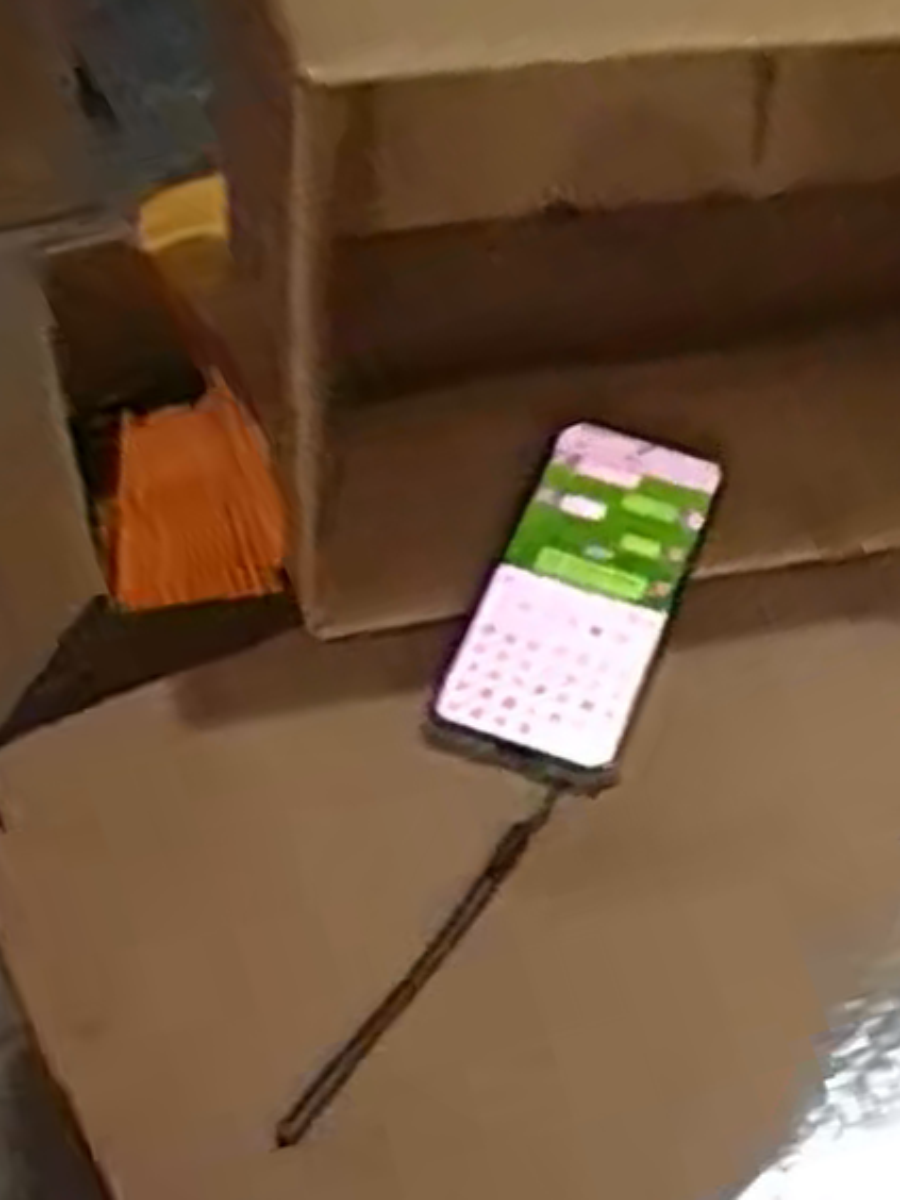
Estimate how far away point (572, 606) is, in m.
0.679
